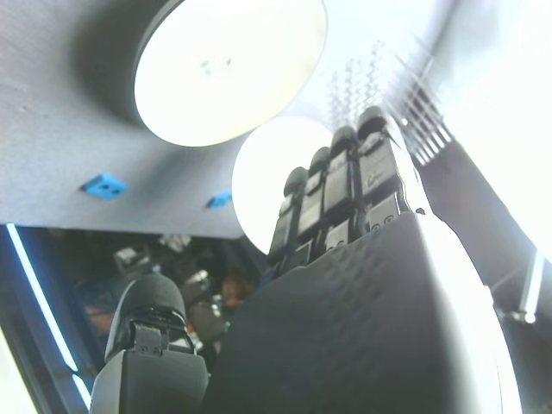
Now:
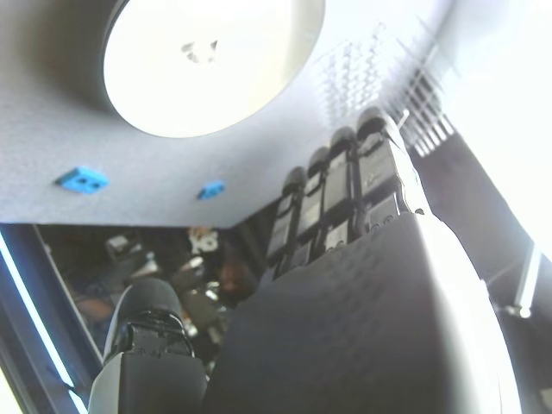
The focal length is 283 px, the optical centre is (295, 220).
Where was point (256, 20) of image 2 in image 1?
[266, 40]
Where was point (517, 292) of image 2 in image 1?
[522, 298]
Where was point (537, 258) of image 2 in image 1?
[540, 263]
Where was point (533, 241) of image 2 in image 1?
[535, 245]
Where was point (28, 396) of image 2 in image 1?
[43, 397]
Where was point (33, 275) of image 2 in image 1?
[49, 281]
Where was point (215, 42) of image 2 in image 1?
[229, 61]
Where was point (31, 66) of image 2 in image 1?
[71, 81]
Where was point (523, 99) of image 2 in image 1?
[517, 108]
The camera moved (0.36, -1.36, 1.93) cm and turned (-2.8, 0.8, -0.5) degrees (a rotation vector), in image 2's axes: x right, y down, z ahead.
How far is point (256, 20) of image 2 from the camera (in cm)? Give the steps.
Same point in image 1: (266, 40)
Lens distortion: small
Without the rotation = (266, 40) rotated by (2.8, -0.8, 0.5) degrees = (263, 19)
Disparity in x = 263 − 256 = 7 px, too small to triangulate
Estimated depth ≈ 24.1 cm
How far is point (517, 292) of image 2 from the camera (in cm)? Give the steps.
Same point in image 1: (522, 298)
Lens distortion: small
Without the rotation = (522, 298) rotated by (2.8, -0.8, 0.5) degrees = (512, 284)
Disparity in y = 284 − 292 = -8 px, too small to triangulate
Estimated depth ≈ 59.4 cm
